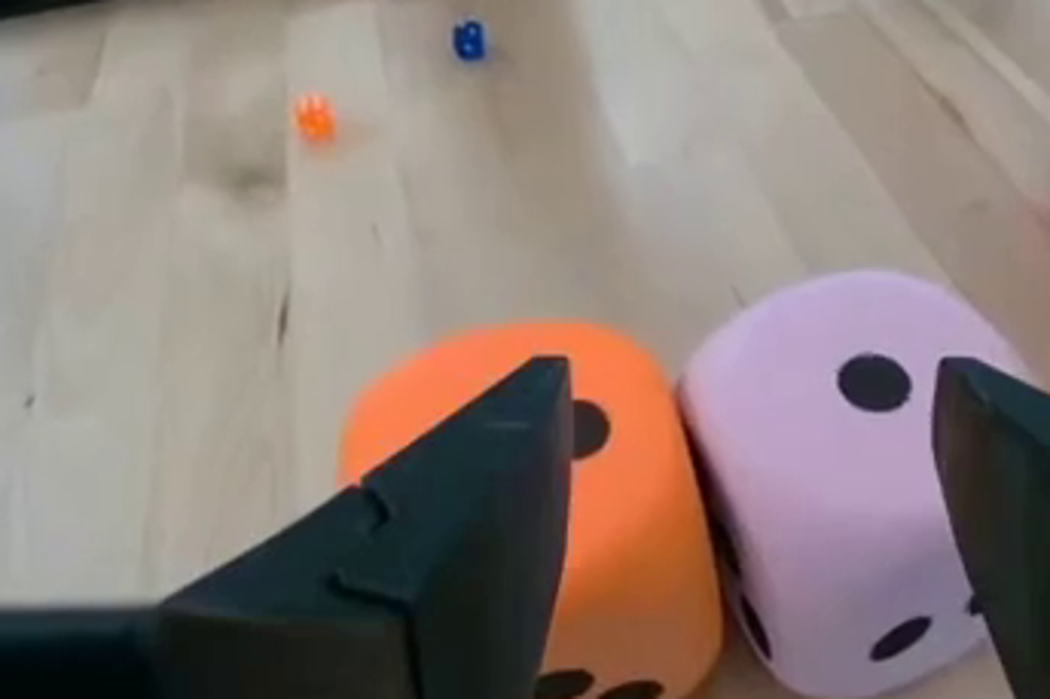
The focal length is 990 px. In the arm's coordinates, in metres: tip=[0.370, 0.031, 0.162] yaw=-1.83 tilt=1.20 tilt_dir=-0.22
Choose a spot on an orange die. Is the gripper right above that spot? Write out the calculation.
Orange die: at (639, 557)
Going straight down, the gripper lands: below the image
Gap right in the image ≈ -0.027 m
Gap up in the image ≈ 0.042 m
Image right, in the arm's axes = (cos(yaw), sin(yaw)) = (cos(-1.83), sin(-1.83)) = (-0.256, -0.967)
Image up, in the arm's axes = (-sin(yaw), cos(yaw)) = (0.967, -0.256)
Move = gap right × image right + gap up × image up = -0.027 × (-0.256, -0.967) + 0.042 × (0.967, -0.256) = (0.048, 0.015) m
Goal = tip + move = (0.370, 0.031) + (0.048, 0.015) = (0.418, 0.046) m
Distance to move = √(0.048² + 0.015²) = 0.050 m
Lined up (within 0.02 m)? 0.050 ≥ 0.02, so no
